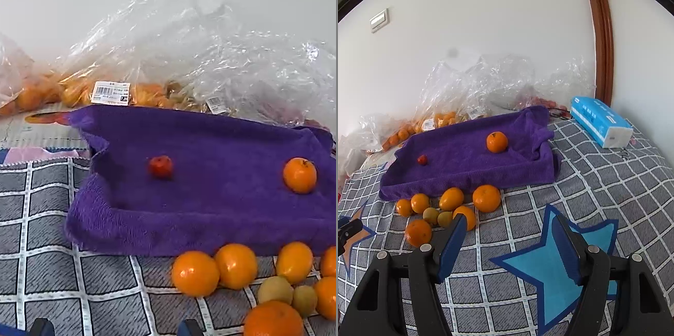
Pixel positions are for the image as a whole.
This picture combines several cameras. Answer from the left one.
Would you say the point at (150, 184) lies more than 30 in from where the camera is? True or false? False.
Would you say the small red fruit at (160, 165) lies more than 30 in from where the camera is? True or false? False.
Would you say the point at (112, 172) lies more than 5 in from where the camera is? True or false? True.
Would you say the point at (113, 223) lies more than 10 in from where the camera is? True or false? False.
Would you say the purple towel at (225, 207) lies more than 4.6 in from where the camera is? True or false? True.
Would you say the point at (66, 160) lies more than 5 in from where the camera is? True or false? True.
